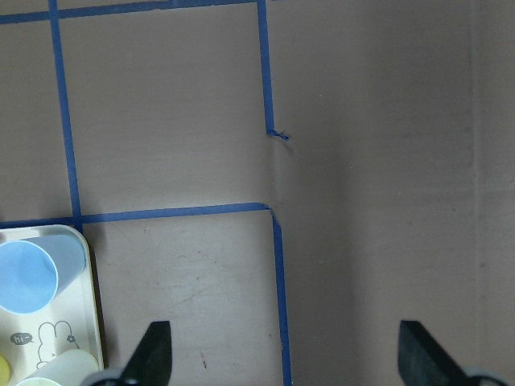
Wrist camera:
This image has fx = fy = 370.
Moving forward 20 inches along where it's aimed, does the hand stay short of the blue cup seen at (29,274)? No
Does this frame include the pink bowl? No
